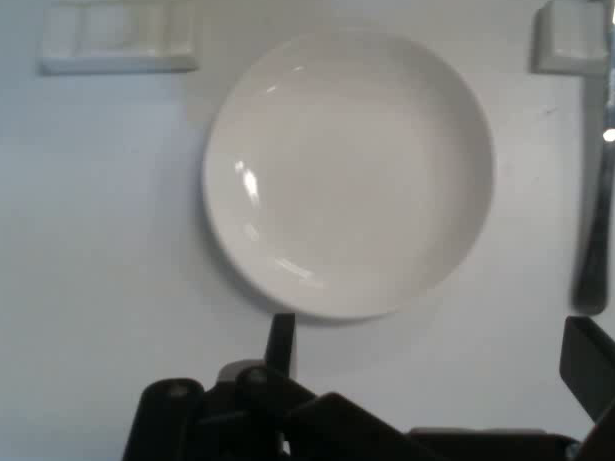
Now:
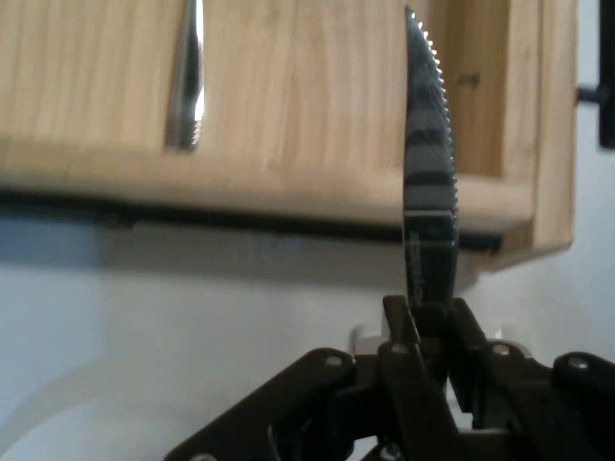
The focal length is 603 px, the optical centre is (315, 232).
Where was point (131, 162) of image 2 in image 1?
out of view
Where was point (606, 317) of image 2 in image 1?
out of view
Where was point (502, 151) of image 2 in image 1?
out of view
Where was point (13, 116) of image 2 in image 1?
out of view
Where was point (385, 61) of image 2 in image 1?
out of view
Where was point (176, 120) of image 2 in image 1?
out of view
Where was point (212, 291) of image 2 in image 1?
out of view
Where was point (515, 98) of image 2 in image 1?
out of view
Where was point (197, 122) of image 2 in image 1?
out of view
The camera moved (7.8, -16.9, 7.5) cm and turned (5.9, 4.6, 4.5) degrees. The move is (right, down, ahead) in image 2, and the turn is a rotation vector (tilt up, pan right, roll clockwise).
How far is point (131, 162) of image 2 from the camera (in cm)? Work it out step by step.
Same point in image 1: out of view, so can't triangulate
Estimated depth: about 27.8 cm
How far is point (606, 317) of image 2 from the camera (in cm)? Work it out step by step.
Same point in image 1: out of view, so can't triangulate
Estimated depth: about 36.4 cm
